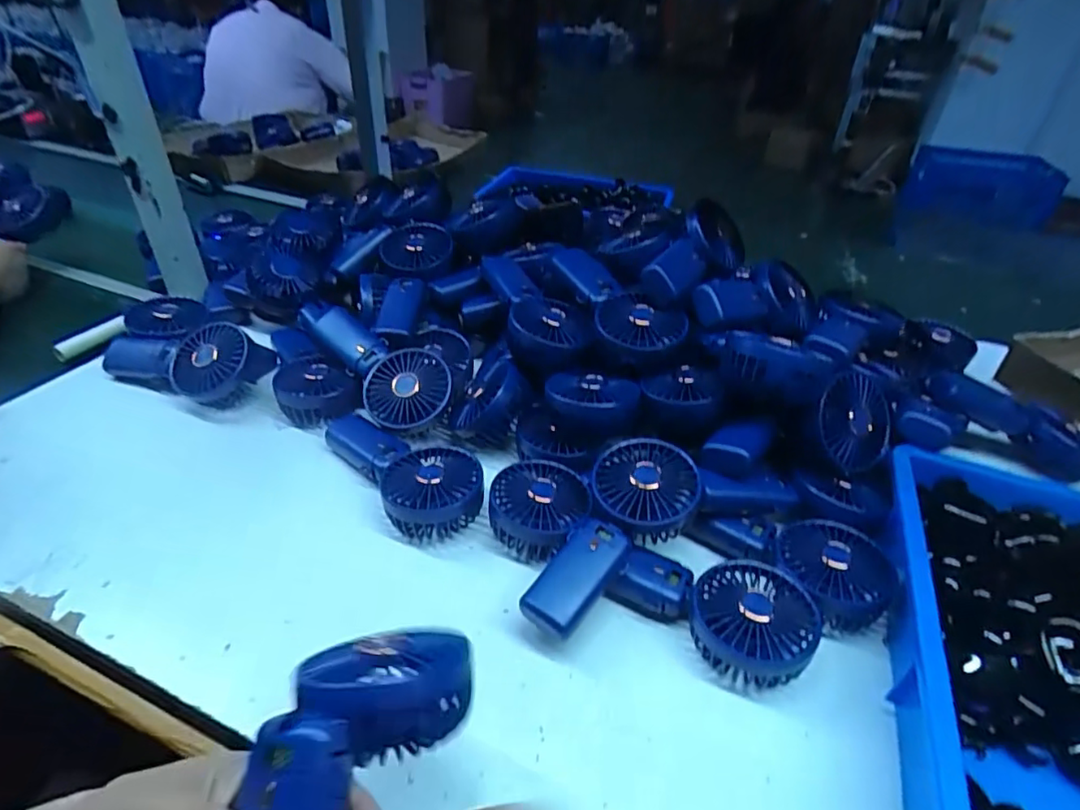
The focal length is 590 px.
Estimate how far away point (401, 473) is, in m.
0.513
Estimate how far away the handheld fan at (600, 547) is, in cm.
45.4
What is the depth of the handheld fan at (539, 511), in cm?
50.9
